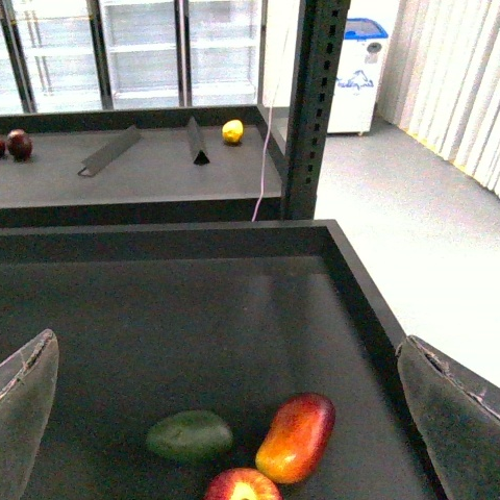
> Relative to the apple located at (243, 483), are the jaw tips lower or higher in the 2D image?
higher
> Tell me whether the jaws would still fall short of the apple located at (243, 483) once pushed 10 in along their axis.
no
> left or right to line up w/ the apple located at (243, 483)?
right
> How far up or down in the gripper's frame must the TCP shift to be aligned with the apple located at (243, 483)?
down by 12.9 in
